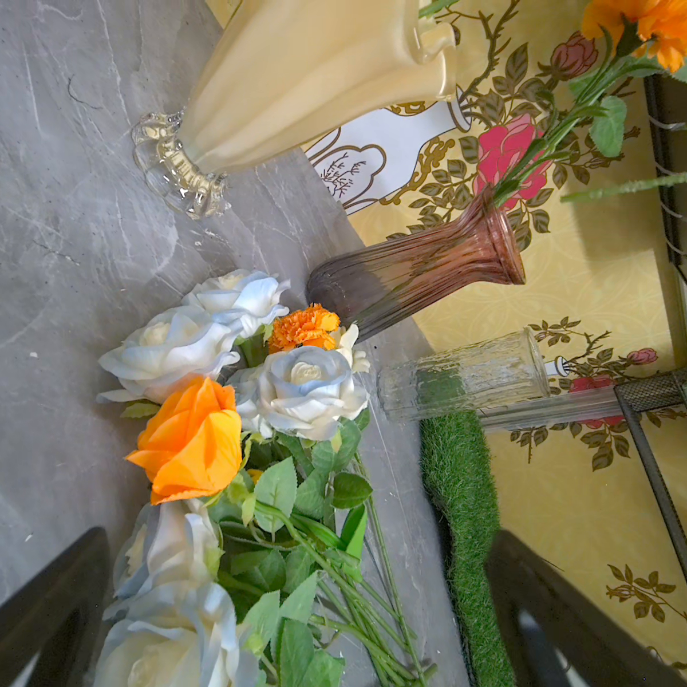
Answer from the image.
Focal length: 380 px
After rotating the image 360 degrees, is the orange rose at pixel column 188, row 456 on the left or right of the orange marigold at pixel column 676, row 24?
Left.

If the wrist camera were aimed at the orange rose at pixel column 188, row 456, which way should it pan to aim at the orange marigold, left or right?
Right.

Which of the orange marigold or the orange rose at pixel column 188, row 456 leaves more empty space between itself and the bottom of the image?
The orange marigold.

